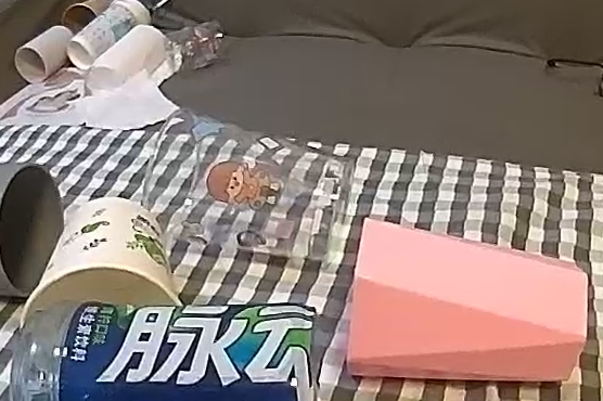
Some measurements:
To push the pink faceted cup away from the cut blue bottle at column 177, row 391, should I put my hand on the right or left side of the pink faceted cup, as seen from the camera?
=> Left
If the pink faceted cup were pushed a little toward the right edge of the frame, would it get farther from the centre?
=> Yes
Moving the cut blue bottle at column 177, row 391 which way, right or left, would make it less off-centre in the picture?
=> Right
